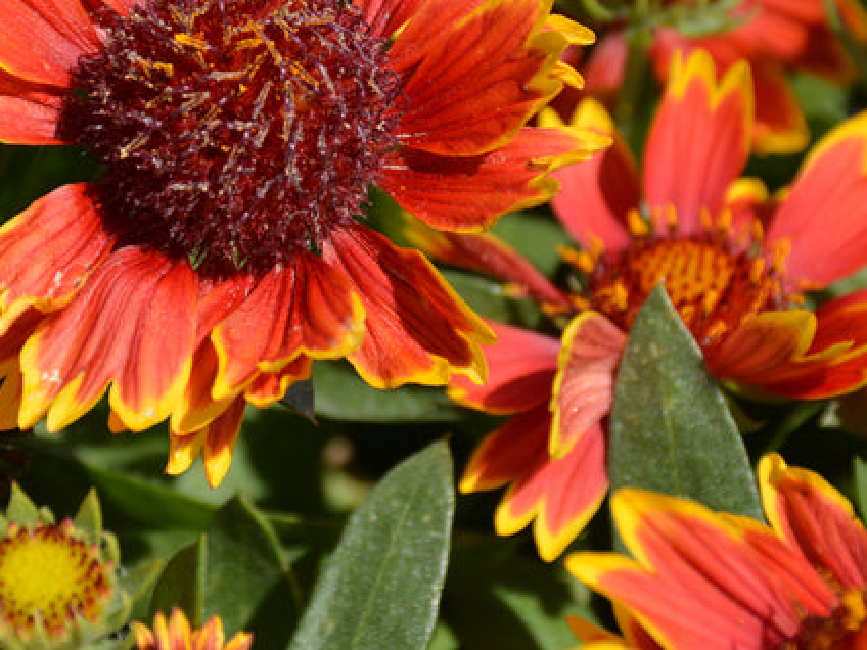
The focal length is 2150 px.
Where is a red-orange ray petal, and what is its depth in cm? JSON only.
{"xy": [704, 581], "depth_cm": 19.1}
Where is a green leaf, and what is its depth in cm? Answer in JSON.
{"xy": [675, 420], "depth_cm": 20.1}
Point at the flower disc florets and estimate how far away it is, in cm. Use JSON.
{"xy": [234, 113], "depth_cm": 20.3}
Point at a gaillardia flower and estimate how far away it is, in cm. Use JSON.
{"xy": [230, 107], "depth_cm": 20.3}
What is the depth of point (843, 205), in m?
0.235
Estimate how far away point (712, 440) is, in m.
0.200
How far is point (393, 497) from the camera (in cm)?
20.5
